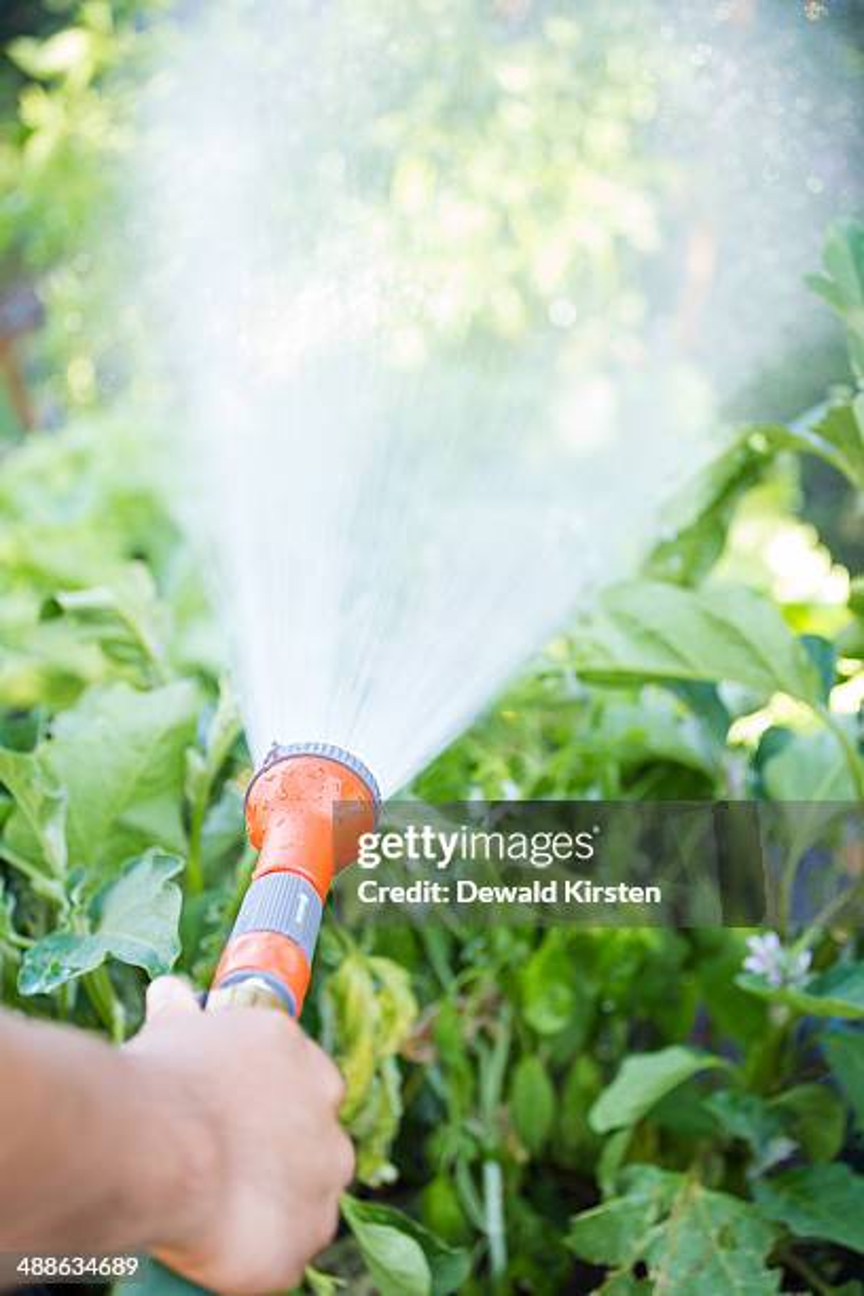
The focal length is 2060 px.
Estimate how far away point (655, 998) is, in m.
1.13
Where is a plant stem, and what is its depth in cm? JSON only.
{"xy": [494, 1216], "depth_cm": 104.1}
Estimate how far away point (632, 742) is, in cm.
114.2
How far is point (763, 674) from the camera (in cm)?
100.5
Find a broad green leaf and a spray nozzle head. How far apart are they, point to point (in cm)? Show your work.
Broad green leaf: pixel (693, 640), depth ≈ 101.5 cm
Spray nozzle head: pixel (310, 810), depth ≈ 75.5 cm
Gap across the image ≈ 18.5 cm
Depth gap = 101.5 - 75.5 = 26.0 cm
Distance = √(gap across the image² + depth gap²) = √(18.5² + 26.0²) = 31.9 cm
